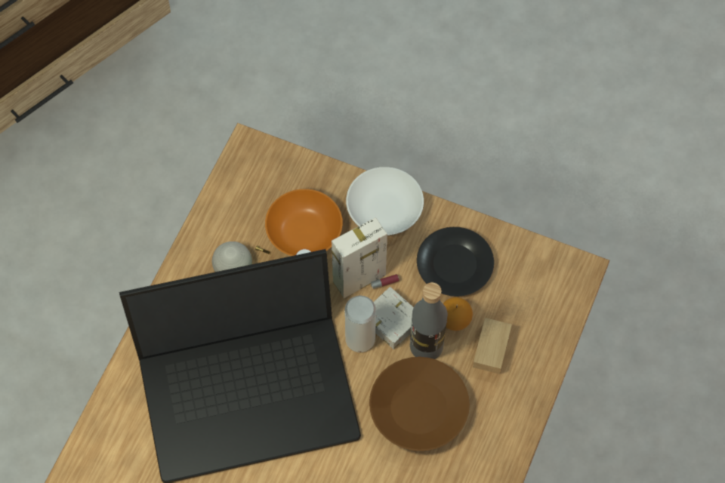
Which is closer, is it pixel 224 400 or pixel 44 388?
pixel 224 400

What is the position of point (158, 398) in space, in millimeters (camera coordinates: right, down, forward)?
(-356, 273, 2673)

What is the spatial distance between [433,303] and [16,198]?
59.86 inches

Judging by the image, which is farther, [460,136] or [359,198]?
[460,136]

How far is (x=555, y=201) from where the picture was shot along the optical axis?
12.151 ft

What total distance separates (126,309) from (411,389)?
1.695 feet

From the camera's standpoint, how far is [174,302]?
8.467ft

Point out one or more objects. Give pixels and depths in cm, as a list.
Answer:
- block (492, 346): 270.4 cm
- box (393, 318): 272.2 cm

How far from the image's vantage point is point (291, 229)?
283.2cm

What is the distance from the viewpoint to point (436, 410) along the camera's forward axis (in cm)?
267.2

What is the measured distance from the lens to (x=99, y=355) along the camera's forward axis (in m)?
3.521

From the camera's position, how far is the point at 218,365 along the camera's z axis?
2.699 m

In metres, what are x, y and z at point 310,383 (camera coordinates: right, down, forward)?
(-0.090, 0.248, 2.685)

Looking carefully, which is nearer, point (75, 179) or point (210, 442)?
point (210, 442)

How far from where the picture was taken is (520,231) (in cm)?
283.5

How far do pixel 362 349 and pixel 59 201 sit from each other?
4.150 feet

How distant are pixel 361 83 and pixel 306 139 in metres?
0.214

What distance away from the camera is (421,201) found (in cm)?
282.5
